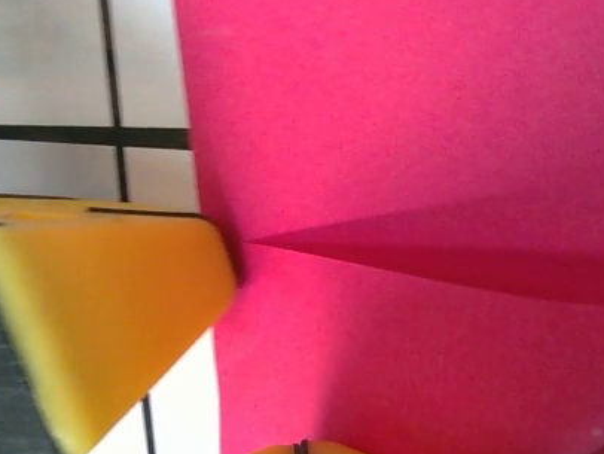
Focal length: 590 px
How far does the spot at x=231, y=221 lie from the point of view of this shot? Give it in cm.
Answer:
Estimated at 10.3 cm.
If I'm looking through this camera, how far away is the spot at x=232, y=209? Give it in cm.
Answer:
Depth: 10.3 cm.
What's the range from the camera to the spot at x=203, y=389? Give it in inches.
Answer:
The camera is 4.7 in from the spot at x=203, y=389.
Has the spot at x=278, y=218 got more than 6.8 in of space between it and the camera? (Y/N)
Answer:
N
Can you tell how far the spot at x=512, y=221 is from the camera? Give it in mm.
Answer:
Maybe 71 mm.
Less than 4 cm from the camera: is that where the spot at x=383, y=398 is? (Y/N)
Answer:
N
